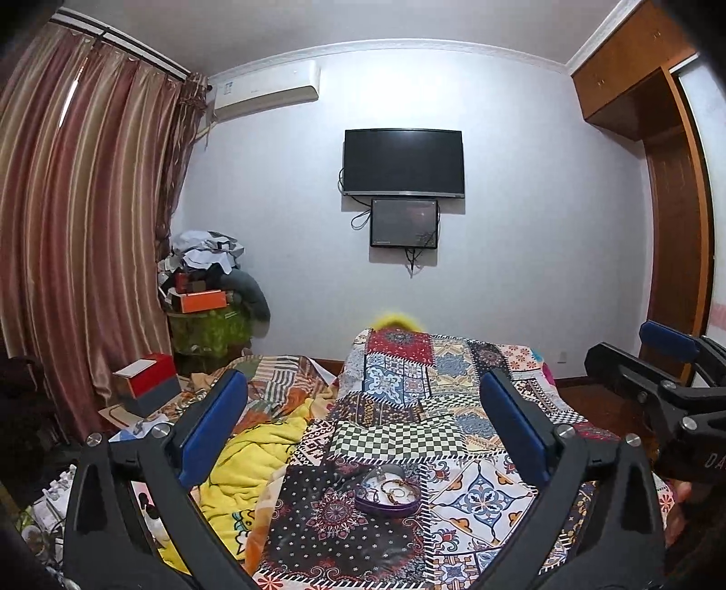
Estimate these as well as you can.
The estimated depth of the patchwork bedspread located at <422, 390> from the camera is 0.8 m.
The yellow blanket located at <254, 459> has a depth from the camera of 0.5 m.
Looking through the camera, point <165, 125> is about 1.4 m away.
Judging by eye, point <447, 108> is 1.5 m from the camera.
The yellow blanket located at <254, 459> and the patchwork bedspread located at <422, 390> sit about 0.5 m from each other.
The actual distance between the television located at <404, 162> and the purple heart-shaped jewelry box located at <389, 494> is close to 1.6 m.
The z-distance from the camera to the purple heart-shaped jewelry box located at <389, 494> is 0.3 m.
